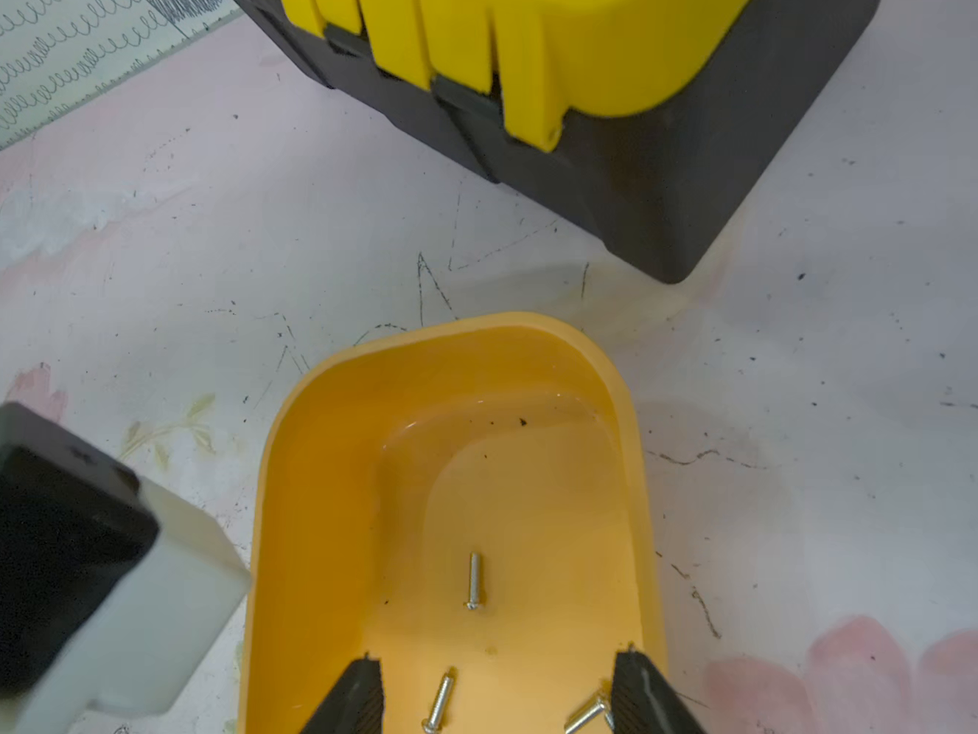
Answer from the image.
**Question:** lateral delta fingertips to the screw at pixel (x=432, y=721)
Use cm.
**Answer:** left by 2.7

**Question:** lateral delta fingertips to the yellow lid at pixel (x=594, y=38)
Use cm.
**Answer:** right by 1.9

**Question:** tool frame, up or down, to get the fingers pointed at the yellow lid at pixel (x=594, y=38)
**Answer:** up

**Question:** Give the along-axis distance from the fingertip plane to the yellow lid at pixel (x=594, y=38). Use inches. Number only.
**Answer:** 1.9

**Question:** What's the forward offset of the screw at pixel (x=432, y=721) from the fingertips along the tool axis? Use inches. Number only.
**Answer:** 3.0

